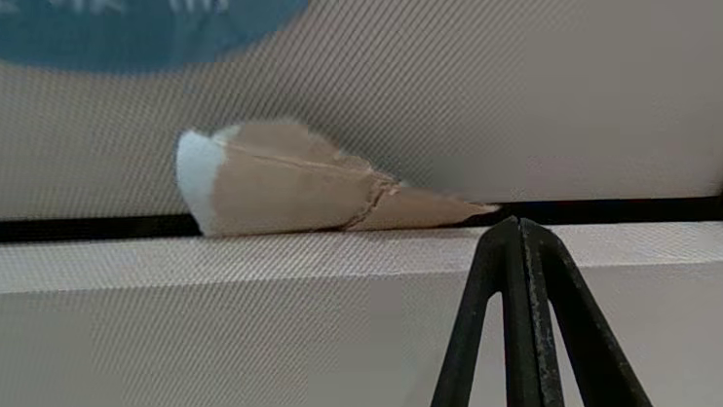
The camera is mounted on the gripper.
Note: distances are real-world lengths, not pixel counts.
* **the spot at (x=87, y=378) distance from the spot at (x=164, y=87):** 9.9 centimeters
* **the spot at (x=87, y=378) or the spot at (x=696, y=10) in front:** the spot at (x=696, y=10)
* **depth at the spot at (x=426, y=204):** 15.3 centimeters
* **camera range to the spot at (x=144, y=374):** 19.1 centimeters
* **the spot at (x=142, y=124) depth (from camera):** 14.6 centimeters
* **depth reading for the spot at (x=517, y=24):** 12.3 centimeters
